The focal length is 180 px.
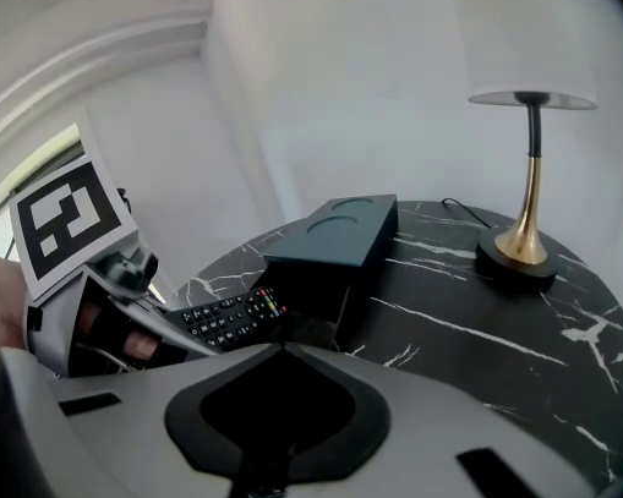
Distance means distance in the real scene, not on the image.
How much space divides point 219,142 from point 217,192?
0.40 metres

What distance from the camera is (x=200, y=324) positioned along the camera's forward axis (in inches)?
4.56

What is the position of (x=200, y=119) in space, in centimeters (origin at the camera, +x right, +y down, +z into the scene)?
(-80.0, -98.5, 107.1)

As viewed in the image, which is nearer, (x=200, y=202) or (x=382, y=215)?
(x=382, y=215)

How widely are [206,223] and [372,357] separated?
147.5cm

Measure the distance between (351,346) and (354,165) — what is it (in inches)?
22.39

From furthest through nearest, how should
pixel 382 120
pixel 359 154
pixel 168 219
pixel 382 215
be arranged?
pixel 168 219
pixel 359 154
pixel 382 120
pixel 382 215

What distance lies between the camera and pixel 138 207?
97.1 centimetres

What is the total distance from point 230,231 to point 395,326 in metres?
1.49

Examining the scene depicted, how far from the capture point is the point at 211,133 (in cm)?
115.2

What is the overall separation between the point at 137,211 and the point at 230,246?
0.78m

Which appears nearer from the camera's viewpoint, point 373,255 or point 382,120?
point 373,255

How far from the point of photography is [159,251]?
113.1 centimetres

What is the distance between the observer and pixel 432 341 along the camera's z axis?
159 mm

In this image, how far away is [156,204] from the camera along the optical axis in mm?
1044

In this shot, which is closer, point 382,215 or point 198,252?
point 382,215

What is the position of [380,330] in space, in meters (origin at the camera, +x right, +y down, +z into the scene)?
(0.077, 0.090, 0.190)

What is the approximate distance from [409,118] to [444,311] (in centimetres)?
45.0

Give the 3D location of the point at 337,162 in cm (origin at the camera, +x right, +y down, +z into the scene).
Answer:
(9.7, -31.4, 63.9)

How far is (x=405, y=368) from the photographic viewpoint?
14.5 centimetres

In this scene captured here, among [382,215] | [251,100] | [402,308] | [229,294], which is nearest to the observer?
[402,308]

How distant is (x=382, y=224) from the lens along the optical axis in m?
0.25

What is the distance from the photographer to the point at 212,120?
112.6 cm
